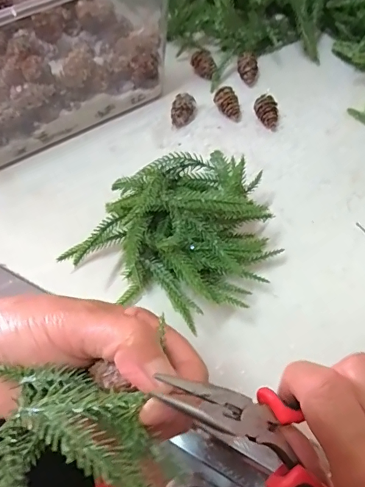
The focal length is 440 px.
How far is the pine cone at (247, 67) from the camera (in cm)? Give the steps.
Opposite edges: (248, 52), (248, 86)
Actual size ≈ 3.7 cm
Apparent size = 86 − 52 = 34 px
Depth = focal length × actual size ÷ apparent size = 440 × 3.7 ÷ 34 = 47.9 cm
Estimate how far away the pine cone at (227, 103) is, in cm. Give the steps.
Opposite edges: (219, 88), (238, 121)
Actual size ≈ 3.9 cm
Apparent size = √((238 − 219)² + (121 − 88)²) = 38 px
Depth = focal length × actual size ÷ apparent size = 440 × 3.9 ÷ 38 = 45.2 cm
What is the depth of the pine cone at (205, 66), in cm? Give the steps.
Opposite edges: (196, 50), (211, 79)
Actual size ≈ 3.6 cm
Apparent size = √((211 − 196)² + (79 − 50)²) = 33 px
Depth = focal length × actual size ÷ apparent size = 440 × 3.6 ÷ 33 = 48.0 cm
